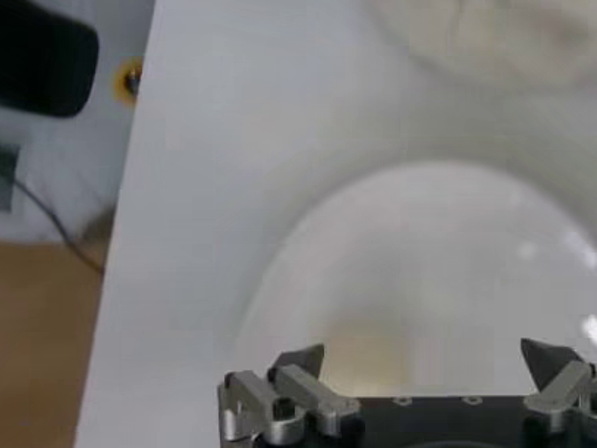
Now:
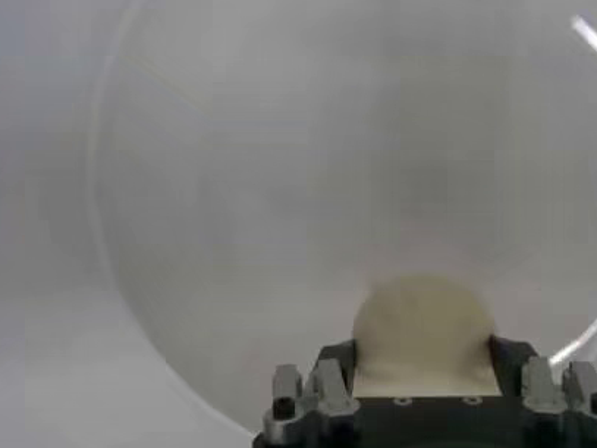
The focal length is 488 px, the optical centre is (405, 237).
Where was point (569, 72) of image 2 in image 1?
[576, 290]
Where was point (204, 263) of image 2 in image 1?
hidden
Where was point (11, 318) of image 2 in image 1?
[164, 434]
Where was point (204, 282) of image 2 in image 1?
hidden
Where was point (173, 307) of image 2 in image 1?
hidden
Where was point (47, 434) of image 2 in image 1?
out of view
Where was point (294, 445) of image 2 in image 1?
on the gripper
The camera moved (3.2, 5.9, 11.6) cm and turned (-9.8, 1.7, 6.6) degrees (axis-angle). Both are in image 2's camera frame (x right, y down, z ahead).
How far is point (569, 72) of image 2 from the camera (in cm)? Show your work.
Match in image 1: (576, 290)
Lens distortion: small
With the camera's turn undone = (576, 290) rotated by (9.8, -1.7, -6.6) degrees = (560, 187)
Parallax in y = 187 - 72 = 115 px
Pixels from centre = 187 - 237 = -50 px
Depth = (focal length * move down - pixels from centre * move ahead) / parallax = (488 * 5.9 - (-50) * 11.6) / 115 = (2879.2 - (-580)) / 115 = 3459.2 / 115 = 30.1 cm
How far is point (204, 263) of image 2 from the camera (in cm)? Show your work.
Match in image 1: hidden, so can't triangulate
Depth by eye ≈ 26.3 cm
